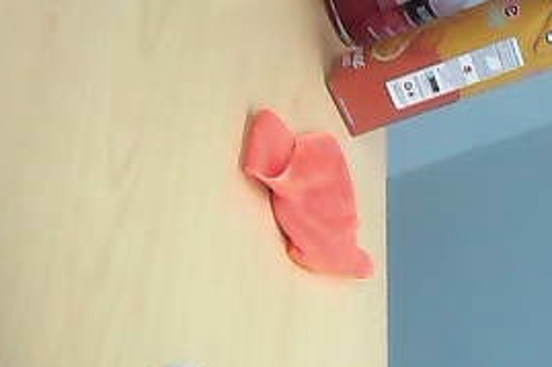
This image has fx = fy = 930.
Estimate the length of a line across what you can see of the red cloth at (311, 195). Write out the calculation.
True size ≈ 16.3 cm
Edge pixels: (266, 110), (355, 276)
Size in the image = √((355 − 266)² + (276 − 110)²) = 188 px
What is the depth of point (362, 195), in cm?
91.7
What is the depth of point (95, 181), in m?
0.519
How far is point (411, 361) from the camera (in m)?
2.220
